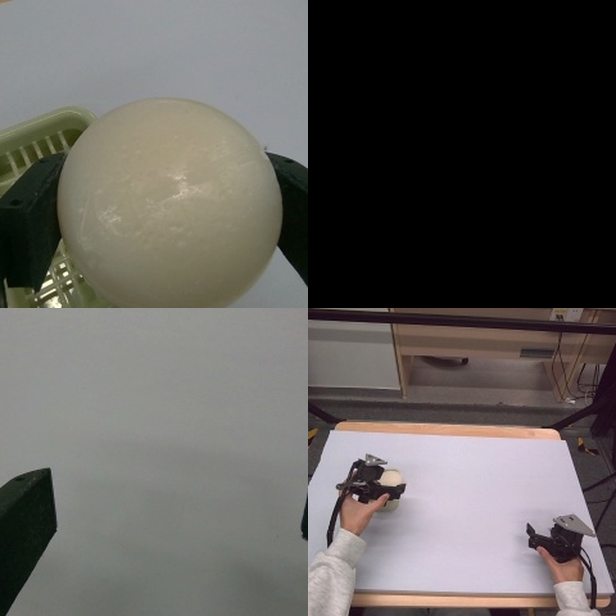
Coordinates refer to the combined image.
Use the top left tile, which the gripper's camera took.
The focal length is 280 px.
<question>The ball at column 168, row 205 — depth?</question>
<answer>~0.069 meters</answer>
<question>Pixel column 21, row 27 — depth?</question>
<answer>~0.253 meters</answer>
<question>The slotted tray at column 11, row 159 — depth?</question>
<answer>~0.169 meters</answer>
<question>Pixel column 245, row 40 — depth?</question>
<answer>~0.271 meters</answer>
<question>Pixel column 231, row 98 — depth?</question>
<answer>~0.235 meters</answer>
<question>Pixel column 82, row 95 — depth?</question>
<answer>~0.222 meters</answer>
